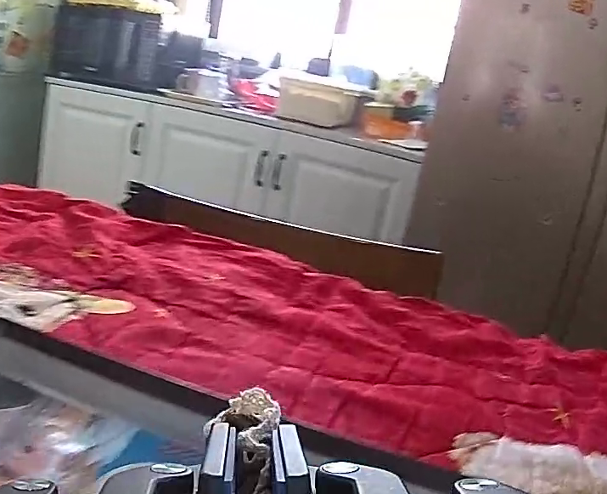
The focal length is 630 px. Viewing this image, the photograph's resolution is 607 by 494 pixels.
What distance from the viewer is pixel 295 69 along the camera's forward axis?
225.0cm

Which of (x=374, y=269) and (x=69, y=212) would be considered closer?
(x=69, y=212)

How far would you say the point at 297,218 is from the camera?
192.9 cm

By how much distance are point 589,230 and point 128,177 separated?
1.457 meters

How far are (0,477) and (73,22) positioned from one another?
6.995 feet

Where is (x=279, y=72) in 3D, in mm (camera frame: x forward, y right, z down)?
(2042, -73, -576)

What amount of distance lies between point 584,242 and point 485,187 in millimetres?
266

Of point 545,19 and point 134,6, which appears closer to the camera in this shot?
point 545,19

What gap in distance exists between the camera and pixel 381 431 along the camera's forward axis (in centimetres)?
42.3

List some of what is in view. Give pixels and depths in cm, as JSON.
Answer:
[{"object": "box", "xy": [56, 350], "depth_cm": 37.1}]

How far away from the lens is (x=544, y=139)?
1.346 m

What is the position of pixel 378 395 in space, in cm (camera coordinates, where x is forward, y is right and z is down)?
(46.2, 5.7, 11.0)

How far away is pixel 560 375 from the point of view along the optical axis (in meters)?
0.560

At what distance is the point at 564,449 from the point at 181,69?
1984mm

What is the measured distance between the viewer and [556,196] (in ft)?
4.470

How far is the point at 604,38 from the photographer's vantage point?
49.35 inches

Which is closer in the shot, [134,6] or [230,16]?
[134,6]

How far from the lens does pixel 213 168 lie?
6.497ft
